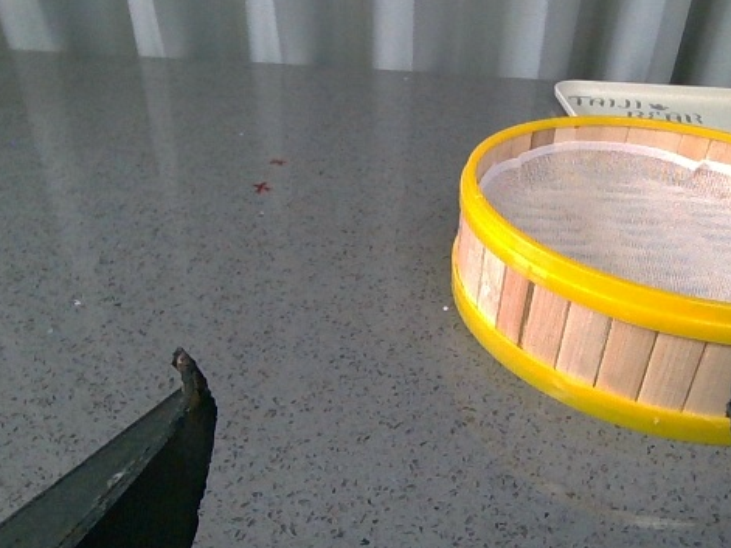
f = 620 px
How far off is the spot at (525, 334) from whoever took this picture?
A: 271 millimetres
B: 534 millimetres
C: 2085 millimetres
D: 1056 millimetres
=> A
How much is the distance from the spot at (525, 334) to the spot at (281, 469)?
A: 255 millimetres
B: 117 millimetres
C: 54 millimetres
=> B
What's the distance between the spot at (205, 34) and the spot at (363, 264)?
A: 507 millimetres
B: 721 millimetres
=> A
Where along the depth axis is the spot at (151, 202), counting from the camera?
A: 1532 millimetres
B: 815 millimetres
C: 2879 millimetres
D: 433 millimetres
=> D
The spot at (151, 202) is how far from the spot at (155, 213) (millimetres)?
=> 18 millimetres
